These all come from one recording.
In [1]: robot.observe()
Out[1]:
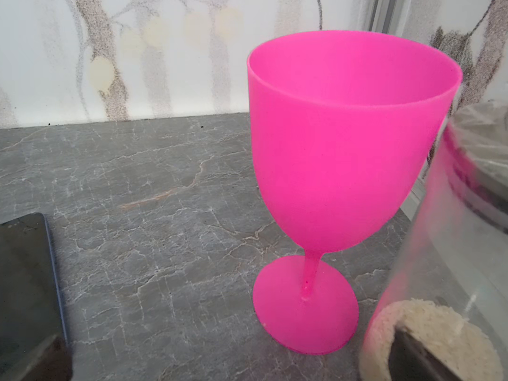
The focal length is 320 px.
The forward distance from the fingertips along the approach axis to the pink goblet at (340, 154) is 0.044 metres.
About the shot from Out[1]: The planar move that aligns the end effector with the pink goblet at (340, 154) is 0.043 metres to the right and 0.040 metres up.
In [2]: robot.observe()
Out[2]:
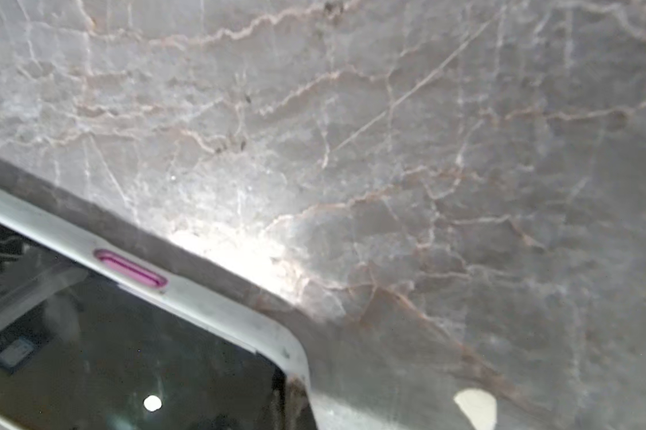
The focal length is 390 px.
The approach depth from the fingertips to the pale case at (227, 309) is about 0.015 metres.
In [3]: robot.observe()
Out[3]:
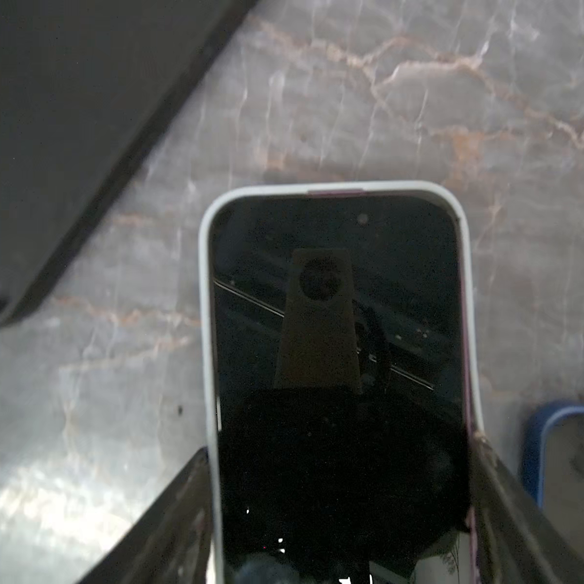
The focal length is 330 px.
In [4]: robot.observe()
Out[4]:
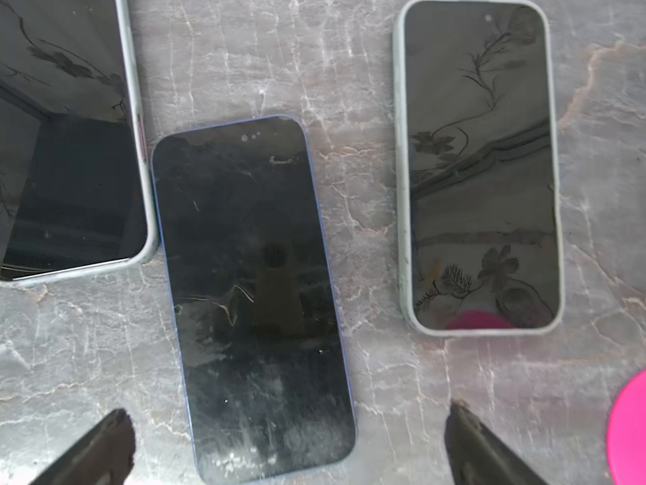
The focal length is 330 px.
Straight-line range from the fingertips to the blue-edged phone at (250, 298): 0.061 metres.
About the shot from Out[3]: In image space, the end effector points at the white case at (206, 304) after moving up.
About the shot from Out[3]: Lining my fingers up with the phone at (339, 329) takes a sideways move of 0.001 metres to the right.
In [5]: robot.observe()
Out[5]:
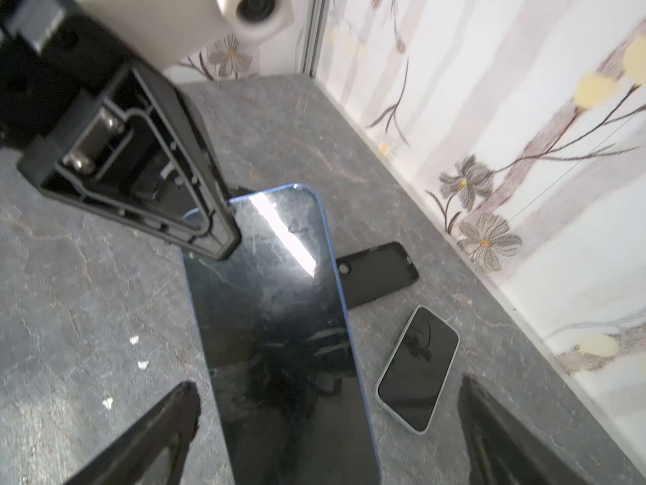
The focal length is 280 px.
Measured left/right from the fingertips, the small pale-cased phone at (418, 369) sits 0.127 metres to the right.
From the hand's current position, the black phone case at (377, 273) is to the right.
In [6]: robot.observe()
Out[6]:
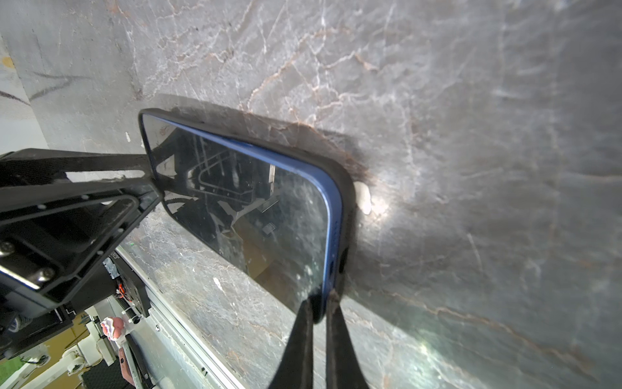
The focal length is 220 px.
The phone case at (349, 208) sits 0.082 metres from the camera.
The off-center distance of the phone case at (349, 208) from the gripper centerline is 0.012 metres to the right.
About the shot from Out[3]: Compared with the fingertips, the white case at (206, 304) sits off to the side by 0.036 metres to the left.
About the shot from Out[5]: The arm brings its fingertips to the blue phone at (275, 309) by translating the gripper 0.022 metres to the left, 0.001 metres up and 0.041 metres forward.
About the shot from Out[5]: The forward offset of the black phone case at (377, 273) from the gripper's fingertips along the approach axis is 0.312 metres.
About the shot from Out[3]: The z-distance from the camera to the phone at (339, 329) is 0.095 metres.
